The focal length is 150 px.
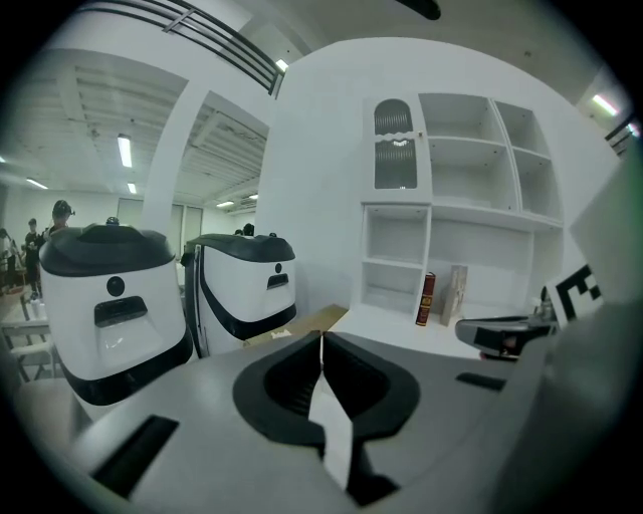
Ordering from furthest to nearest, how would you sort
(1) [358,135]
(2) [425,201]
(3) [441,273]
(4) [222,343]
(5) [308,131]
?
(5) [308,131]
(1) [358,135]
(3) [441,273]
(4) [222,343]
(2) [425,201]

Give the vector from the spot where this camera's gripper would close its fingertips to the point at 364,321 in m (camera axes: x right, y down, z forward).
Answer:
(0.177, 0.226, 0.493)

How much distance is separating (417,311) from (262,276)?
2.384ft

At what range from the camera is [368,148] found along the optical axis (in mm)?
629

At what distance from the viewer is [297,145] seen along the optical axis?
1.194m

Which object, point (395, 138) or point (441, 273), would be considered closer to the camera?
point (395, 138)

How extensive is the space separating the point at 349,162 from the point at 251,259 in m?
0.896

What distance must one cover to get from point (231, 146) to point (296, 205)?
6.902ft

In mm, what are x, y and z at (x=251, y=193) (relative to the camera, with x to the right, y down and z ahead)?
(-2046, -1878, 4082)

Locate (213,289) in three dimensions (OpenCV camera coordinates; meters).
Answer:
(-0.516, 0.161, 0.634)

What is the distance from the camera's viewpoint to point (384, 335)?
49.5cm

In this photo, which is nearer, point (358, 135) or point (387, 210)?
point (387, 210)

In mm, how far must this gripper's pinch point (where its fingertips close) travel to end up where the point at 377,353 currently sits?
45

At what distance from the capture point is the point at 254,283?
2.220 ft

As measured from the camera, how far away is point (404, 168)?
556 millimetres

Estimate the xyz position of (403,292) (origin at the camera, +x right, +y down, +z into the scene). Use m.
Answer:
(0.476, 0.209, 0.799)

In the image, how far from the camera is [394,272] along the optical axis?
0.826 meters

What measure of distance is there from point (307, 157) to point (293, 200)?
390mm

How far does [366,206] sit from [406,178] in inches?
8.51

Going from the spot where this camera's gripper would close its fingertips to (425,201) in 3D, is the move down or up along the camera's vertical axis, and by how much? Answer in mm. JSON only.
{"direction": "up", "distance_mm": 276}

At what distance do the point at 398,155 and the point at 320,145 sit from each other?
29.78 inches

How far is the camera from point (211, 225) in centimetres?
502.9

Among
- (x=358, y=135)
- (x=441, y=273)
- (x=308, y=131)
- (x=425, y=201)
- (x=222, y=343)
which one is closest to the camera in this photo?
(x=425, y=201)

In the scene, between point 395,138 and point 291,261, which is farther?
point 291,261

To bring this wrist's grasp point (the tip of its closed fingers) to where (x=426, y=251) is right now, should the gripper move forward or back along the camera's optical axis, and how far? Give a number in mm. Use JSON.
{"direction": "forward", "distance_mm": 435}

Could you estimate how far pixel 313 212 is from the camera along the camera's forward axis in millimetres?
1114

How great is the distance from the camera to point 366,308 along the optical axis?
29.19 inches
